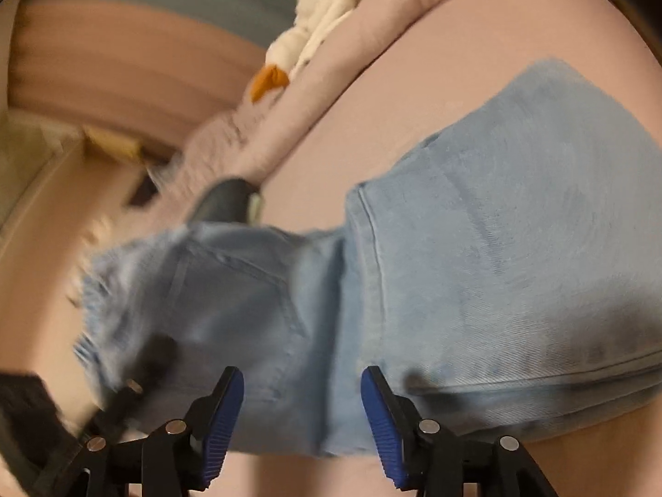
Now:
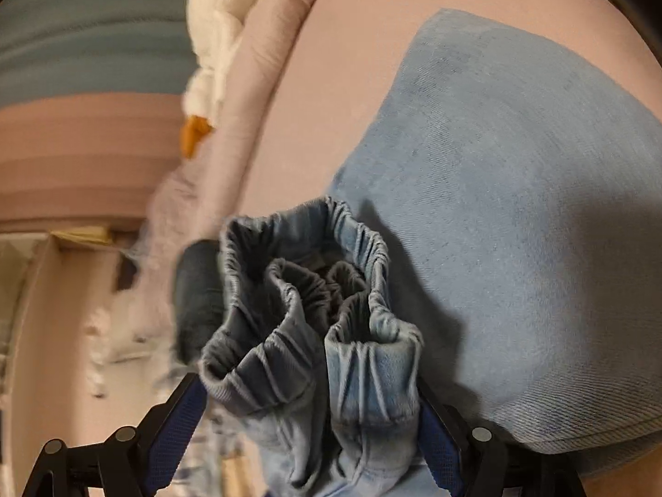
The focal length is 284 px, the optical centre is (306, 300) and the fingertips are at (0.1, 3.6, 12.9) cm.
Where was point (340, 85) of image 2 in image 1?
[436, 80]
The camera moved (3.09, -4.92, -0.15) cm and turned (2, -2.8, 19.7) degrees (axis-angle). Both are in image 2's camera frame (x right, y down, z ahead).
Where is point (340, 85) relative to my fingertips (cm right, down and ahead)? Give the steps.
Same point in image 1: (436, 80)
Lens distortion: too large to triangulate
Estimated depth: about 19.9 cm
Right of the camera: about 3.0 cm
Down from the camera: about -19.2 cm
Offset = (right, down, depth) - fingertips = (3.0, -19.2, 19.9) - (0.1, 3.6, 12.9) = (2.9, -22.8, 7.0) cm
Between the fingers? no
